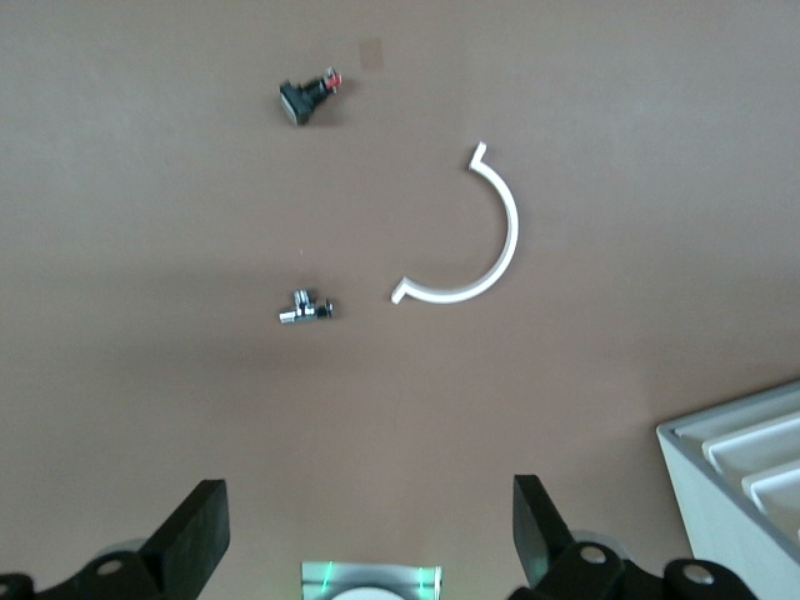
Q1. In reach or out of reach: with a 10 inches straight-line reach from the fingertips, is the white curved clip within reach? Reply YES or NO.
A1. NO

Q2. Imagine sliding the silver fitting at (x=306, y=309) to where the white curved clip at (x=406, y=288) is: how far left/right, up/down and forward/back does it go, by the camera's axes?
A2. right: 4.5 inches, up: 0.9 inches, back: 0.4 inches

